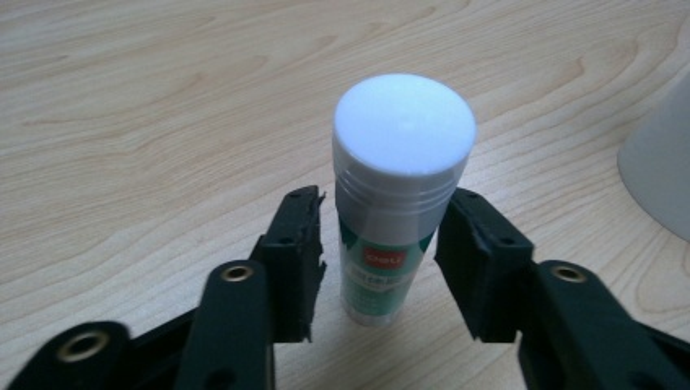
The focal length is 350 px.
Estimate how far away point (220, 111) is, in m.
0.202
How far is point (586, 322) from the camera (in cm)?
5.5
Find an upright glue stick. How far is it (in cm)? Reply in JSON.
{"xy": [394, 195], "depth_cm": 6.2}
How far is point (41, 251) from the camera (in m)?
0.153
